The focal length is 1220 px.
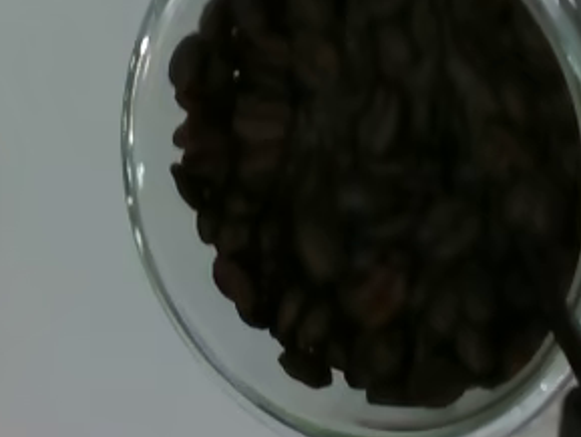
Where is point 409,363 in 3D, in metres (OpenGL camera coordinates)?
(0.018, -0.022, -0.191)

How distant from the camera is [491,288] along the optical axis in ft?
0.598

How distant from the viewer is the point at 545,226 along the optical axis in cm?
17.6

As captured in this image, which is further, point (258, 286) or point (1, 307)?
point (1, 307)

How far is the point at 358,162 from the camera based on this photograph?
0.192 m

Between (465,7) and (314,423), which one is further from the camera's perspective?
(314,423)

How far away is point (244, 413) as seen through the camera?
0.997 ft

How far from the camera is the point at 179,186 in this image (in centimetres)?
20.7

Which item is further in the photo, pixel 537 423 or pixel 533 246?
pixel 537 423

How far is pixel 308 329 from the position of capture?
197 mm

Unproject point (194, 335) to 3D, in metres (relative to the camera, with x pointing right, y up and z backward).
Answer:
(-0.017, -0.020, -0.210)

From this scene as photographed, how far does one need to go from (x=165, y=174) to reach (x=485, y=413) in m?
0.067

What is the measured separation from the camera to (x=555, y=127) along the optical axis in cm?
17.3

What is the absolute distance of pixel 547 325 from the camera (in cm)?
17.6

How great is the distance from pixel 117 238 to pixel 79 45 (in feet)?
0.171

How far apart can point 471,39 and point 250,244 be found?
0.169 feet

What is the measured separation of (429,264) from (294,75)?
0.122 ft
